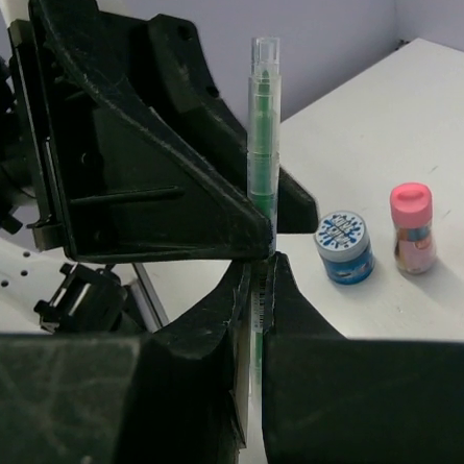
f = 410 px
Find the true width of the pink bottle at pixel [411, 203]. 3.7 centimeters
